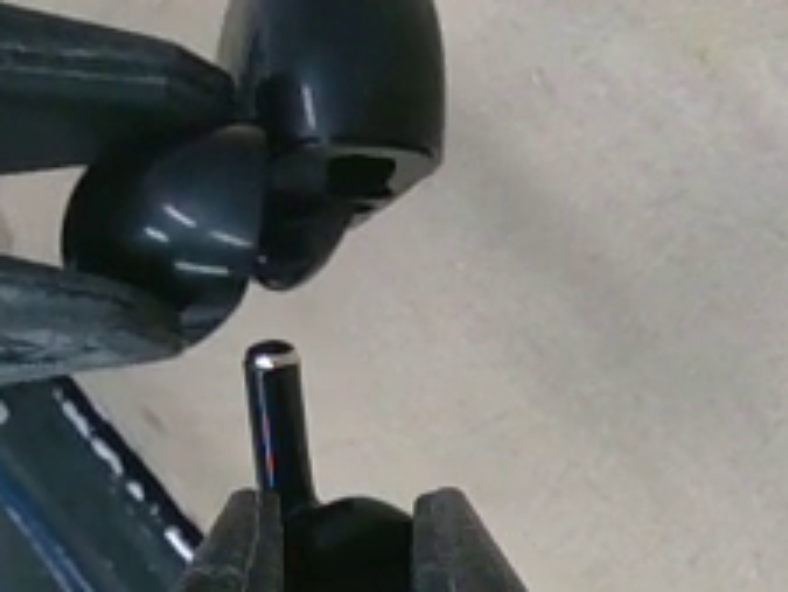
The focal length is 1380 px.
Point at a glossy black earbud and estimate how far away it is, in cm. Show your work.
Position in the image: (327, 47)
Edge pixels: (246, 114), (442, 79)
Size in pixels = sqrt((442 - 246)^2 + (114 - 79)^2) = 199 px
Real size: about 2.1 cm
Distance from the camera = focal length * real size / size in pixels = 1380 * 2.1 / 199 = 14.6 cm
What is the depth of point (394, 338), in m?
0.296
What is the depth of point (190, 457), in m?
0.372
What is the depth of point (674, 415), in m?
0.249
